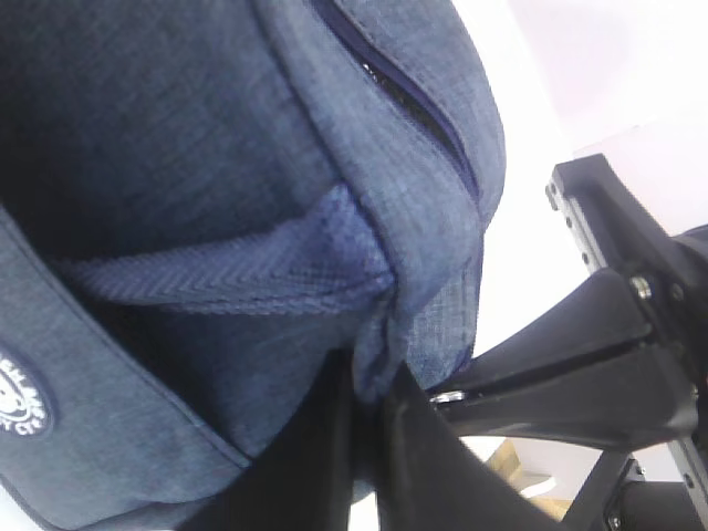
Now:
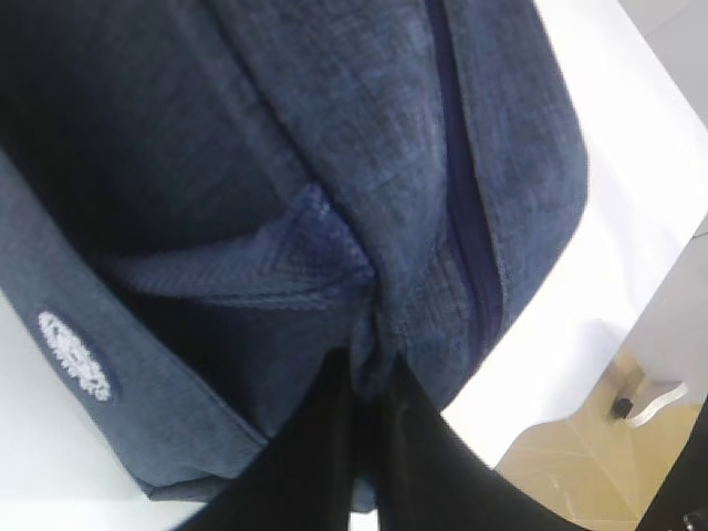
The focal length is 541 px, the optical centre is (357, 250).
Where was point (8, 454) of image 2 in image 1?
out of view
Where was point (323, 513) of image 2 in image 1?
on the gripper
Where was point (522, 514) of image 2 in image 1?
on the gripper
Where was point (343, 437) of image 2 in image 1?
on the gripper
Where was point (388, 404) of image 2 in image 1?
on the gripper
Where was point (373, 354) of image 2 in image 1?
moved
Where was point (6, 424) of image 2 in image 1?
out of view
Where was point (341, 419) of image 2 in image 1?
on the gripper
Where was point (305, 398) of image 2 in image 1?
on the gripper
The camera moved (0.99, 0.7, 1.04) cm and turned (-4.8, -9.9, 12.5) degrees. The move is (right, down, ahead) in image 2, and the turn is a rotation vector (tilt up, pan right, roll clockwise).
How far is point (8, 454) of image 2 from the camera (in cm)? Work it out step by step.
In image 1: out of view, so can't triangulate
Depth by eye ≈ 15.5 cm
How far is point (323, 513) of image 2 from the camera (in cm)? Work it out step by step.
In image 1: it moves with the camera, so can't triangulate
Depth by eye ≈ 6.4 cm
